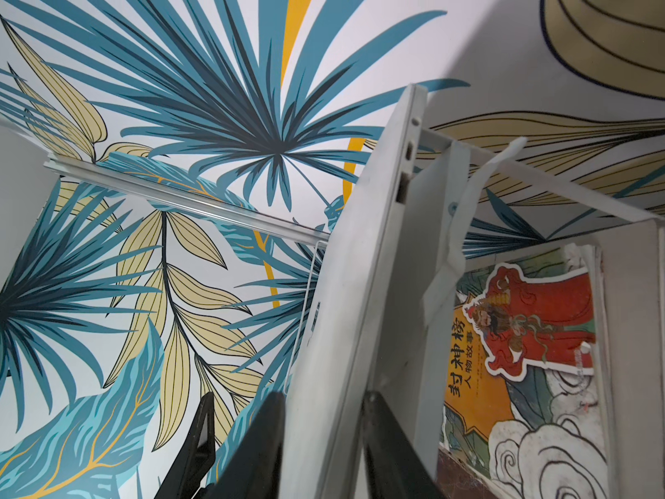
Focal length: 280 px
Could you estimate how far pixel (20,208) is from the camera? (Unit: inches) Answer: Around 21.9 inches.
What's the camera depth reading for pixel (608,74)? (Unit: inches) Answer: Around 7.3 inches.
What is the depth separation between pixel (188,66) and pixel (152,326), the farther of the two? (Unit: inches) Answer: Around 12.4 inches.
Of the two, pixel (55,400) and pixel (615,120), which one is farther back? Answer: Pixel (55,400).
Tell me the distance between the camera and pixel (480,423). (Unit: inches) Answer: Around 10.3 inches.
